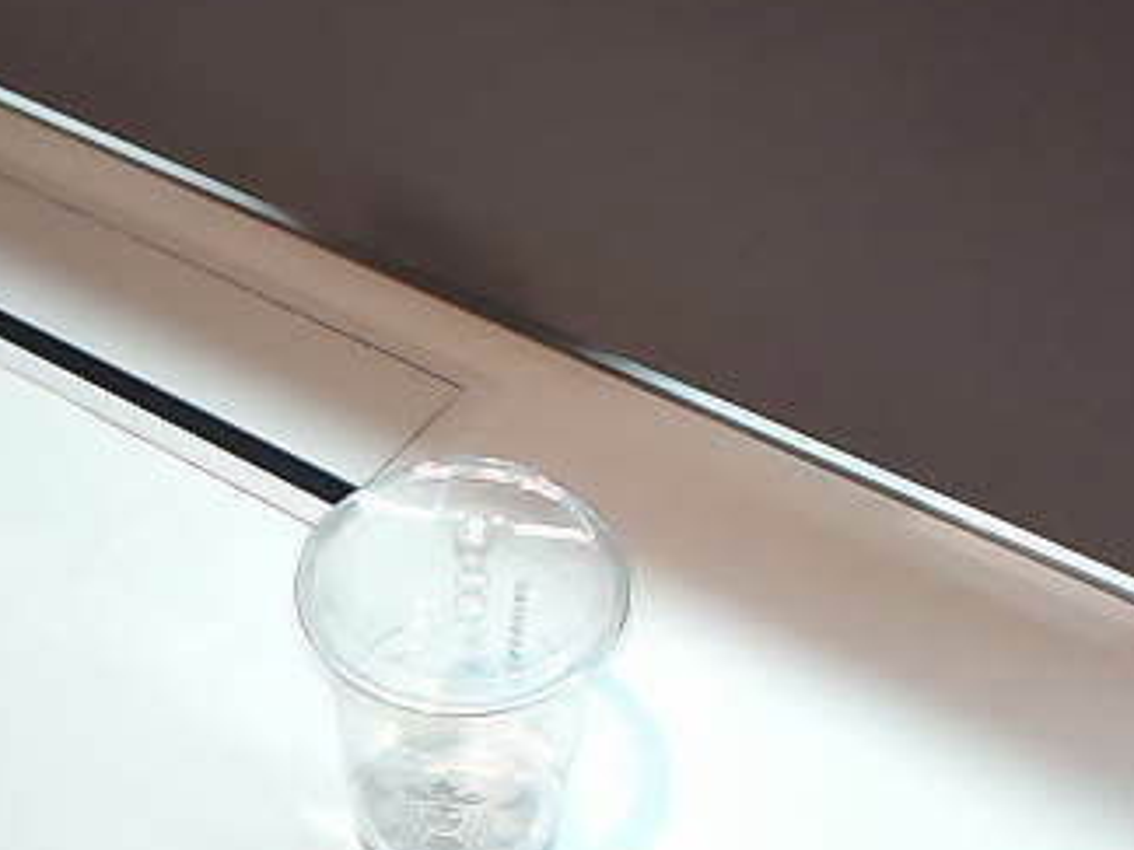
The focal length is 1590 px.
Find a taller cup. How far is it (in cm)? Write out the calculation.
Location: (463, 694)
Opposite edges: (339, 735), (604, 666)
Size in pixels = sqrt((604 - 339)^2 + (735 - 666)^2) = 274 px
Actual size: about 7.9 cm
Distance = focal length * actual size / size in pixels = 1590 * 7.9 / 274 = 45.8 cm
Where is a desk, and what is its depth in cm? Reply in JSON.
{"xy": [57, 613], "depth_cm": 62.6}
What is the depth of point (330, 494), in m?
0.683
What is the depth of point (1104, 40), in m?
0.510
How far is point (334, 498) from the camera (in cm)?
68.3
